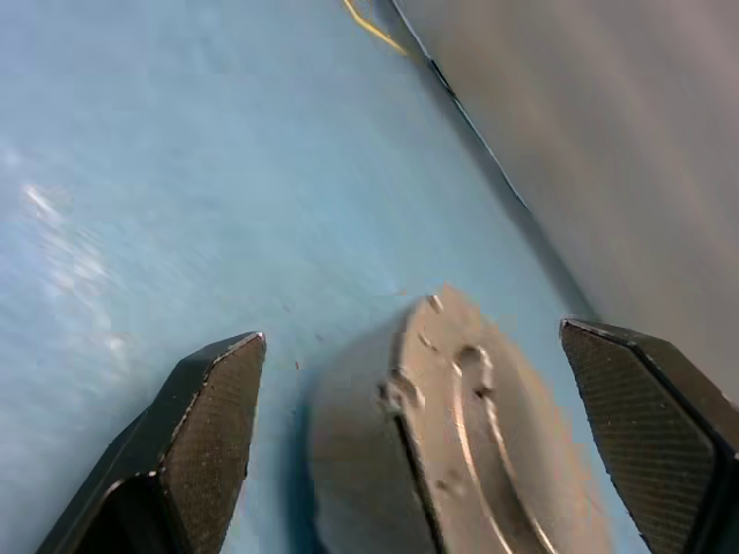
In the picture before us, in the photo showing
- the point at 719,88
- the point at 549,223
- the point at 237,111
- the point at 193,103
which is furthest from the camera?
the point at 549,223

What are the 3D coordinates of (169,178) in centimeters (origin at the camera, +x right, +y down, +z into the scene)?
(-7.7, -4.0, 17.7)

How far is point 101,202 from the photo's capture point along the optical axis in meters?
0.148

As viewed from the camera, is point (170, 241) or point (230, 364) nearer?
point (230, 364)

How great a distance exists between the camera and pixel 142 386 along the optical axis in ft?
0.416

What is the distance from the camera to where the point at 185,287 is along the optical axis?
154mm

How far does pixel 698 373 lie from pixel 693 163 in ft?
2.028

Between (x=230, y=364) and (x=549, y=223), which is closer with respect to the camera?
(x=230, y=364)

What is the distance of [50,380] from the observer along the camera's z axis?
11.0cm

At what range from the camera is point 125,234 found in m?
0.148

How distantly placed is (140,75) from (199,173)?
0.174 ft

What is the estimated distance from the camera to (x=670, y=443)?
69 millimetres

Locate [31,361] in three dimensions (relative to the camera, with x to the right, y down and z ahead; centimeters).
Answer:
(-8.1, 2.0, 10.9)

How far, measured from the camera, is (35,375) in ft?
0.356

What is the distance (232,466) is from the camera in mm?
84

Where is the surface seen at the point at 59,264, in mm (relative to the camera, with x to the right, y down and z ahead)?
(-86, -5, 126)

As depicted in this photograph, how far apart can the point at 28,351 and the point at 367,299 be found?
0.517 ft

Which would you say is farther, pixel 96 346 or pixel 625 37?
pixel 625 37

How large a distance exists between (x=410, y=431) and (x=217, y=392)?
0.039 metres

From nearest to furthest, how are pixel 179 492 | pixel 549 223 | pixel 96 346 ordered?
pixel 179 492 < pixel 96 346 < pixel 549 223

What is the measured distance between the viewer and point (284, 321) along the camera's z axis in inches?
7.15

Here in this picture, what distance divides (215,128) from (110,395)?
0.143 metres

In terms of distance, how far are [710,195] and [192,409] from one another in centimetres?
67.2
